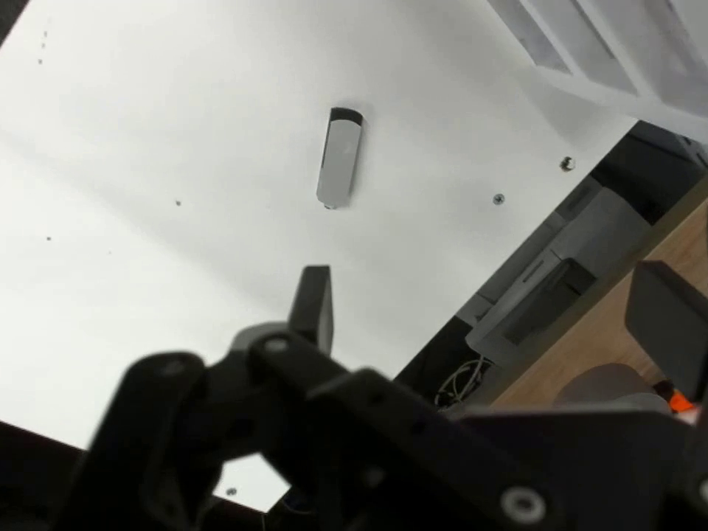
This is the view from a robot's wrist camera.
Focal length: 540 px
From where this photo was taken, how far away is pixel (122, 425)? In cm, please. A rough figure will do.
9
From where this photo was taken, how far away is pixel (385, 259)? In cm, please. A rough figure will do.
35
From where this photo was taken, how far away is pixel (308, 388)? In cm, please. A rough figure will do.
10
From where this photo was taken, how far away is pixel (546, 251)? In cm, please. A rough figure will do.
100
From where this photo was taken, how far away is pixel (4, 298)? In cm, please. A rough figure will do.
32
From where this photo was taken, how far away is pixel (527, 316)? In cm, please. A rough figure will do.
96
